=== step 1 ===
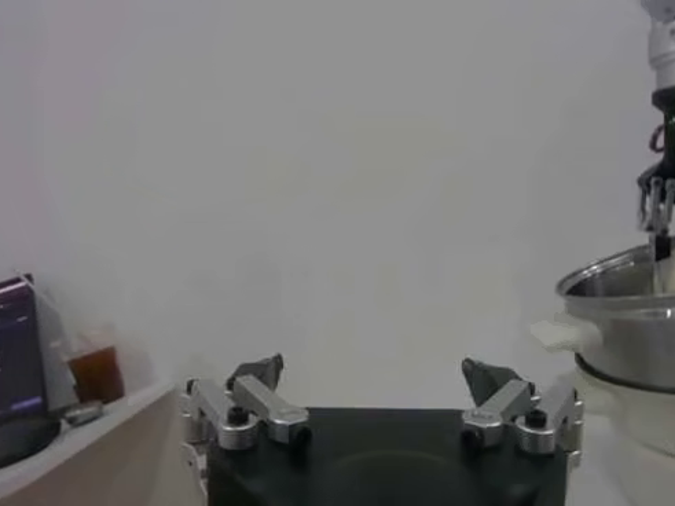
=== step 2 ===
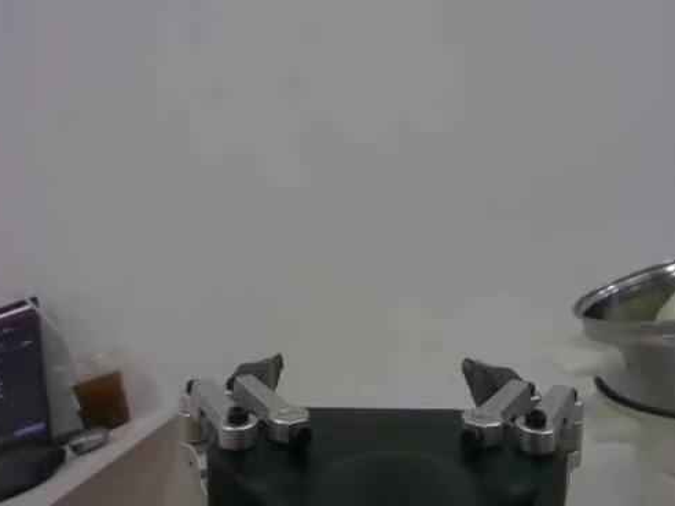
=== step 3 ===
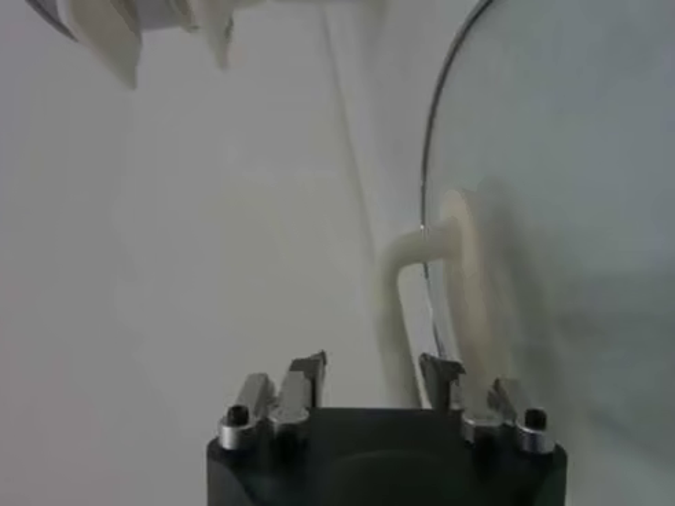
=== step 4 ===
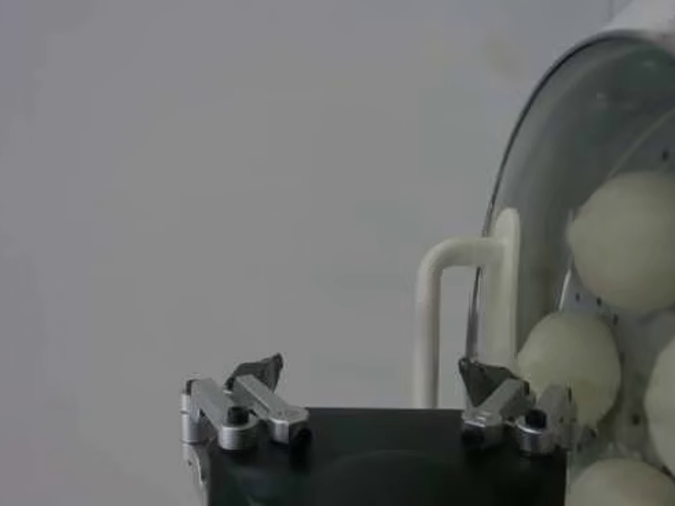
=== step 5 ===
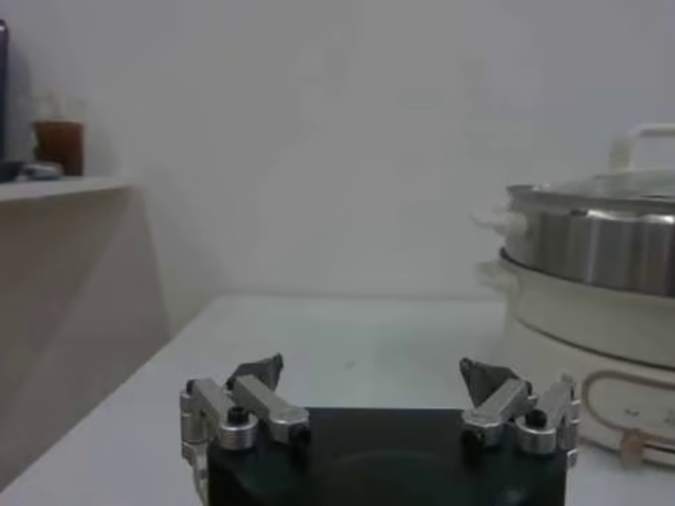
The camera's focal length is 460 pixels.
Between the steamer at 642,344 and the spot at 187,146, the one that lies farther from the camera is the spot at 187,146.
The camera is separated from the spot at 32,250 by 91.0 cm.
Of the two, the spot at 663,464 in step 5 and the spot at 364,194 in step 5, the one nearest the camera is the spot at 663,464 in step 5.
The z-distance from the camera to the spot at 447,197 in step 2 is 74.4 cm.
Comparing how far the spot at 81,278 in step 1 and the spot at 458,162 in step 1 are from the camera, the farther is the spot at 81,278 in step 1.
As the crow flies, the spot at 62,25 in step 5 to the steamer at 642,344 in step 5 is 100.0 cm.
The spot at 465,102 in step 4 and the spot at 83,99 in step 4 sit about 47.7 cm from each other.
